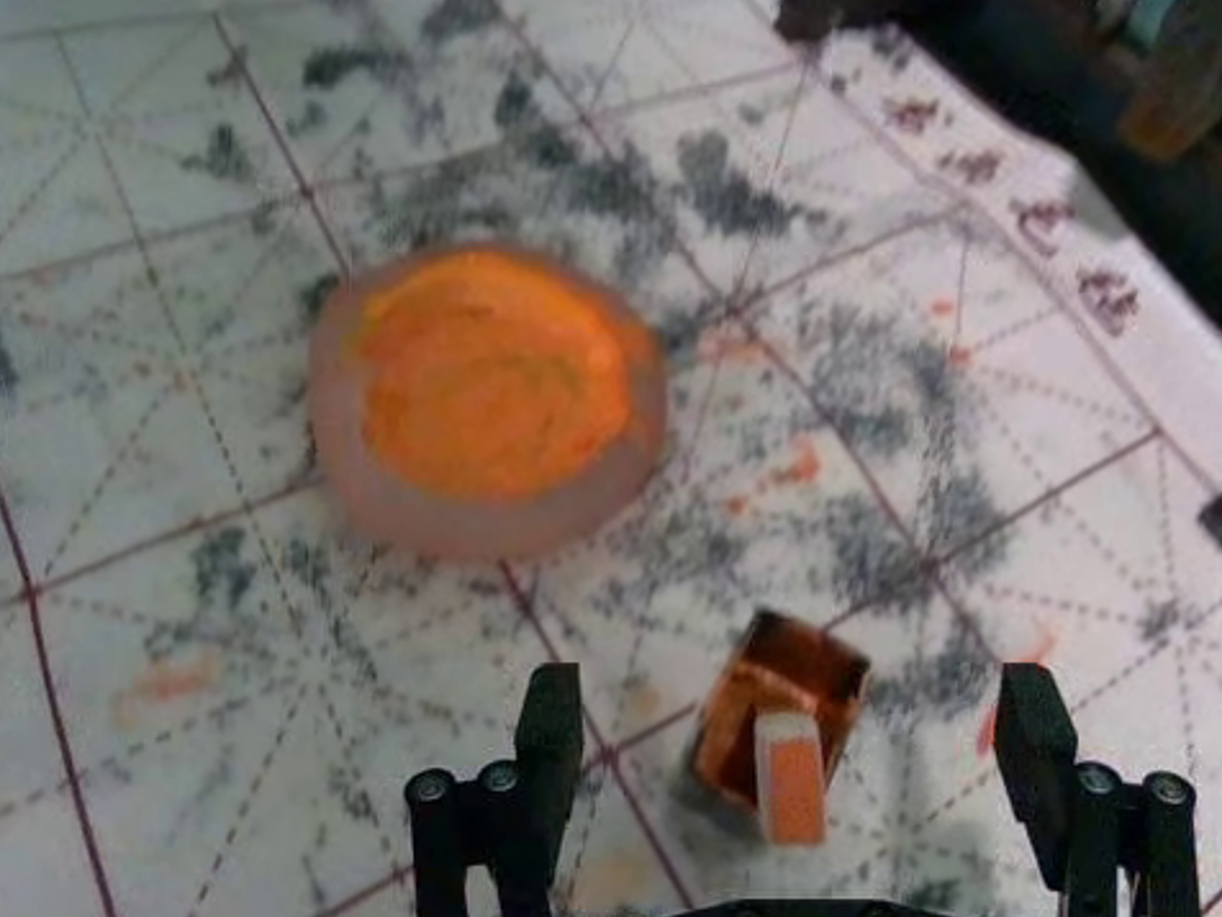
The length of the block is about 2 cm.
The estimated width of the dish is 9 cm.
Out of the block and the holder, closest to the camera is the block.
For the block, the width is 1 cm.
